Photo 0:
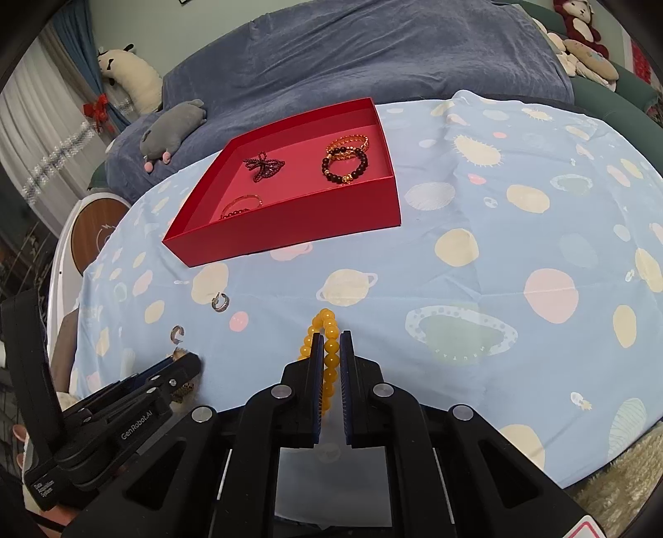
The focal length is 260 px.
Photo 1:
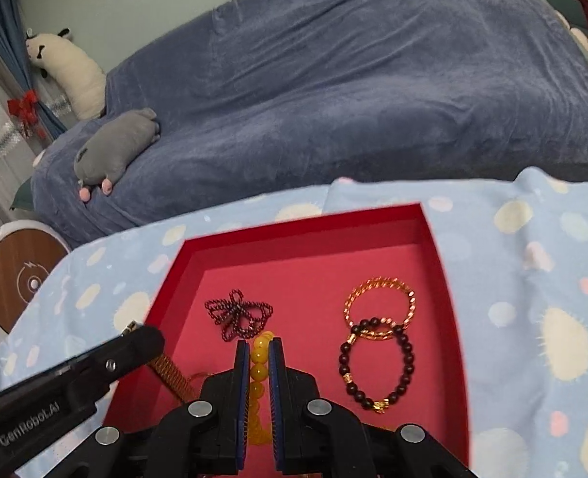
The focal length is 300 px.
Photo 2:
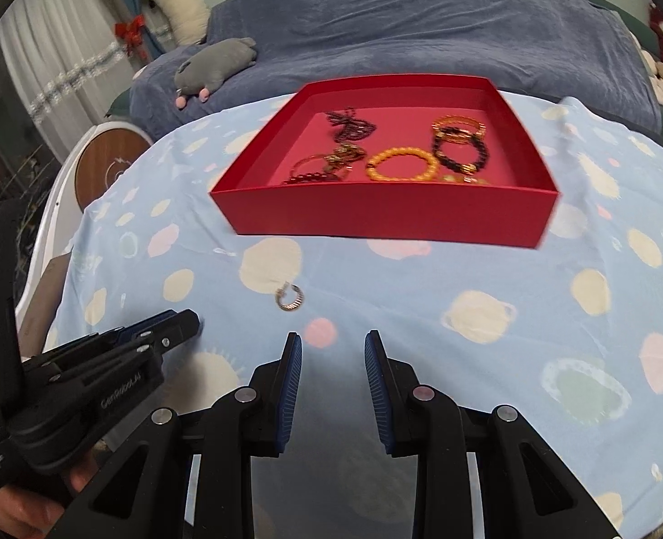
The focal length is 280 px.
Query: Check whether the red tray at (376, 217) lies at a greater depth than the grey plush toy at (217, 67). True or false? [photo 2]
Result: false
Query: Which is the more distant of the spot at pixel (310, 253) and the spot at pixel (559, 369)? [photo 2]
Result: the spot at pixel (310, 253)
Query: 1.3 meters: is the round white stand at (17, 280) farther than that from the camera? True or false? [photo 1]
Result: false
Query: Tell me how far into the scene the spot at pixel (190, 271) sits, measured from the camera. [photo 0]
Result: about 0.261 meters
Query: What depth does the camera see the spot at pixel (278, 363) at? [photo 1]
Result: about 0.095 meters
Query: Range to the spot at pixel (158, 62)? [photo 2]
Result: about 0.881 meters
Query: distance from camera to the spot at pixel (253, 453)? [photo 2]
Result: about 0.064 meters
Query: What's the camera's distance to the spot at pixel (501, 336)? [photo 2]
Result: about 0.130 meters
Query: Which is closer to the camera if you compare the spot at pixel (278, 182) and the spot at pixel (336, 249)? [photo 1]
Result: the spot at pixel (336, 249)
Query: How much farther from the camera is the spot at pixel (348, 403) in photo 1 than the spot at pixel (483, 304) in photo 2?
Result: 0.036 meters
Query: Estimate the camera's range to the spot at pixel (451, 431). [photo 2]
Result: about 0.060 meters
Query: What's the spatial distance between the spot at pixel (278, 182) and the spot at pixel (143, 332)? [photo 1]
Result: about 0.706 meters
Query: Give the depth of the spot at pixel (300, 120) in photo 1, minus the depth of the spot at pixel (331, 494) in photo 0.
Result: 0.676 meters
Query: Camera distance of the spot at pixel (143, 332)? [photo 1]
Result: about 0.132 meters
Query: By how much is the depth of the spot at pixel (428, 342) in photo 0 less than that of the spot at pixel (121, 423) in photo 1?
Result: 0.026 meters
